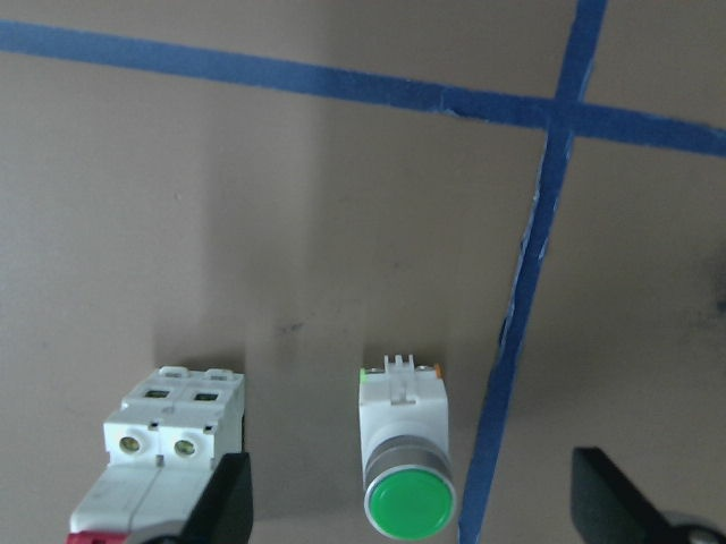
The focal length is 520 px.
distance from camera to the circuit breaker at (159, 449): 7 in.
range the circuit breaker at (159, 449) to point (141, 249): 3 in.
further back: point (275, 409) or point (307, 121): Point (275, 409).
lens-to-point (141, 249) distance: 8 in.
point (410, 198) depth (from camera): 7 in.
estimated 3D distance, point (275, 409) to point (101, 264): 3 in.
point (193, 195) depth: 7 in.
